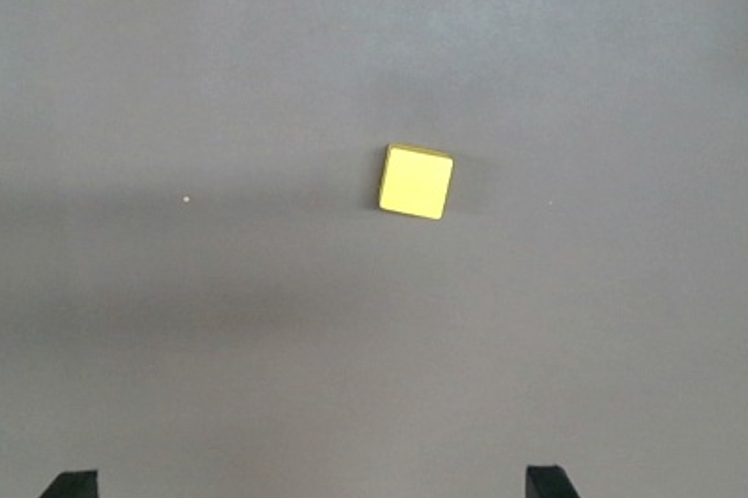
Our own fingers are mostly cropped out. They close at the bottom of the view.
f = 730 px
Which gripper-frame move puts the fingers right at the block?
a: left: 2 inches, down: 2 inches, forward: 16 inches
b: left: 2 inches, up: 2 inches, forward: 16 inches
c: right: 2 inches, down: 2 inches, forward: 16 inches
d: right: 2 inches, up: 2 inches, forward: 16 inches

d

